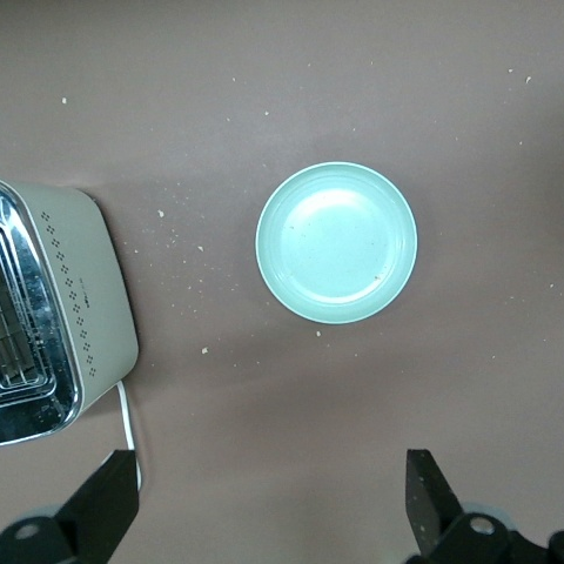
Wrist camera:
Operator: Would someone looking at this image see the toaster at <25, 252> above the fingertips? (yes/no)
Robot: yes
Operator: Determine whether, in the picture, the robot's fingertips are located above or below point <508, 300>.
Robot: below
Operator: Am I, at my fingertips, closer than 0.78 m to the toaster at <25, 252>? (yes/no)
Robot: yes
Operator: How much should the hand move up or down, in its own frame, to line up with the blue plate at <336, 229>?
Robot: up 0.098 m
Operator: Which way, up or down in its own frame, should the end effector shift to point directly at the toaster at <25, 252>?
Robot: up
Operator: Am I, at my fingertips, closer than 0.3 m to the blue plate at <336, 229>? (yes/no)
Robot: no
